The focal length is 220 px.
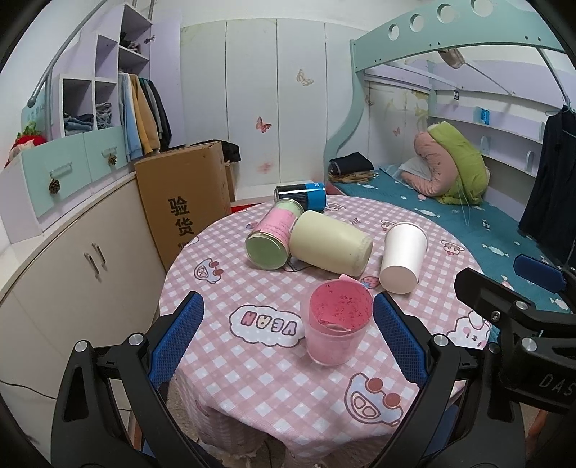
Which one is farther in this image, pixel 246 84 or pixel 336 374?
pixel 246 84

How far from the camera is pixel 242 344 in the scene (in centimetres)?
22.0

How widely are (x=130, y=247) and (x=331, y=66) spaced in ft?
6.107

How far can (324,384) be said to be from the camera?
0.173m

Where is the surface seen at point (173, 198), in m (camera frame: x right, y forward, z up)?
(-0.581, 1.004, 0.167)

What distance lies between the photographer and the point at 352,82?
147.8 centimetres

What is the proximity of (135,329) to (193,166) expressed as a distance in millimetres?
821

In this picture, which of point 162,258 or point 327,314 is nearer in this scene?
point 327,314

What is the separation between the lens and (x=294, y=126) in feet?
5.274

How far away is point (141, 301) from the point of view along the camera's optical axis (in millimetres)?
882

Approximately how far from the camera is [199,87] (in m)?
1.317

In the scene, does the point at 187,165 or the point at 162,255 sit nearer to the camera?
the point at 187,165

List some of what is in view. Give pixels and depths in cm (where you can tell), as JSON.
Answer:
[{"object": "pink measuring cup", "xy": [336, 324], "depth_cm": 22.9}, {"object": "blue can", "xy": [300, 196]}, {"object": "cream cup", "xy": [329, 246], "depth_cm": 29.0}, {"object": "pink-labelled jar", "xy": [271, 234], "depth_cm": 30.8}, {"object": "white paper cup", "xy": [401, 257], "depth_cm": 25.5}, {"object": "cardboard box", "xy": [183, 194], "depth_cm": 100.5}]

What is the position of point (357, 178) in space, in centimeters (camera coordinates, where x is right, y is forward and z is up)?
(51.7, 157.4, 39.9)

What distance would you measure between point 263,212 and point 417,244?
0.361 metres

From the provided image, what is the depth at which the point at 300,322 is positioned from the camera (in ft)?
0.808

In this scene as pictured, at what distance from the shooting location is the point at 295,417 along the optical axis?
5.63 inches

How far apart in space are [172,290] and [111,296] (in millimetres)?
650
